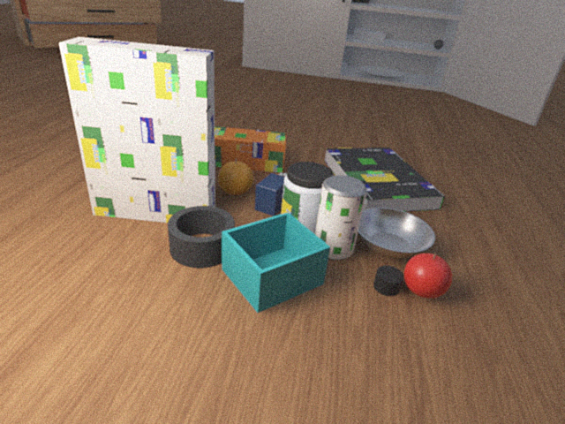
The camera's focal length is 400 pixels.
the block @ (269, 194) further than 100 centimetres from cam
No
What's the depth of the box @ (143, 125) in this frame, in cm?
About 59.4 centimetres
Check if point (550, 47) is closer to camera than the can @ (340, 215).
No
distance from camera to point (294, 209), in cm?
About 65.6 centimetres
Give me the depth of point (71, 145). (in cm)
About 91.9 centimetres
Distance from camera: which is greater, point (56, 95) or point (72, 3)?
Point (72, 3)
